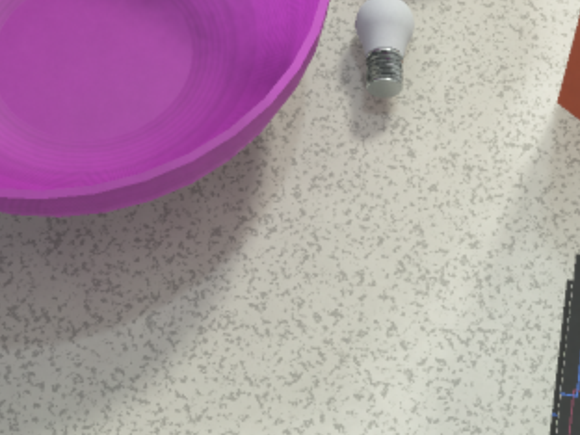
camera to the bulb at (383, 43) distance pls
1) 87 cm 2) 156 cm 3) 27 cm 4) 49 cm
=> 4
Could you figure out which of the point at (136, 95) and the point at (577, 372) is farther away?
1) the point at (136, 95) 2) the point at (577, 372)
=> 1
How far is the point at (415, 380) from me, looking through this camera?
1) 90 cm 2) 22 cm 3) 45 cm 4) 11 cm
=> 3
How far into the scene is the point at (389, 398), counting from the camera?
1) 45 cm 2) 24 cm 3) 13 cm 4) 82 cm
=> 1
